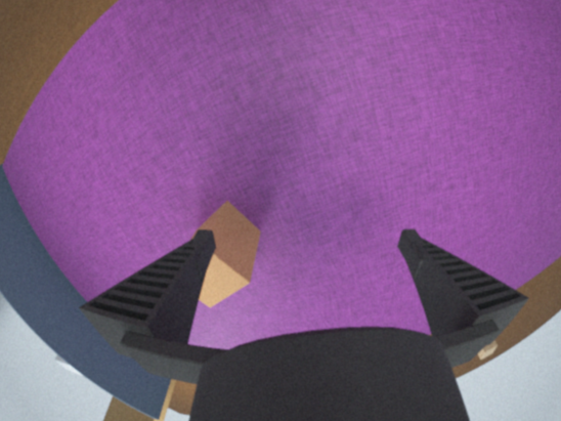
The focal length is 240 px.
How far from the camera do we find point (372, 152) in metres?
0.253

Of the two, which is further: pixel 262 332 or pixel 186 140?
pixel 262 332

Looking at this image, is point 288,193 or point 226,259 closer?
point 226,259

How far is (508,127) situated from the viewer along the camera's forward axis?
213 mm

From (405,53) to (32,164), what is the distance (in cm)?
62.8

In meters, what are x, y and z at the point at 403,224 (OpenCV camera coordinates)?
(0.169, 0.020, 0.294)

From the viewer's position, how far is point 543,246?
12.04 inches

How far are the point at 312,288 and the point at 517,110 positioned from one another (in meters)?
0.427

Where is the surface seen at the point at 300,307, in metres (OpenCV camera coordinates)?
(0.033, 0.164, 0.377)

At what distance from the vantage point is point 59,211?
1.036ft

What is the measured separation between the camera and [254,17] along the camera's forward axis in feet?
0.623

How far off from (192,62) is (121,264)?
1.168ft

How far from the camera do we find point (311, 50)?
0.205 meters

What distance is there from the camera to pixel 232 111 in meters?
0.239

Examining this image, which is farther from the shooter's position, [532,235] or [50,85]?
[532,235]

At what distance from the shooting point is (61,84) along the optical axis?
21.2 cm

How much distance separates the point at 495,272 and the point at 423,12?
490mm

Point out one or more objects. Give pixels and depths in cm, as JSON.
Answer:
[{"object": "box", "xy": [228, 254], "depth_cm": 22.6}]
